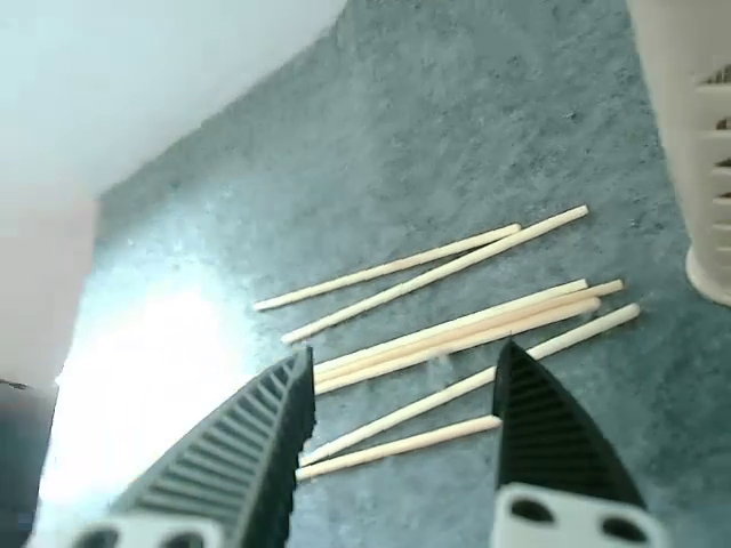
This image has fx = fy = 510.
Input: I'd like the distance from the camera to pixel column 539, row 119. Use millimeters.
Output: 284
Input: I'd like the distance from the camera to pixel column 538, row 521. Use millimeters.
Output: 74
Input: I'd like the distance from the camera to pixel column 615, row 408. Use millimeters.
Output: 204
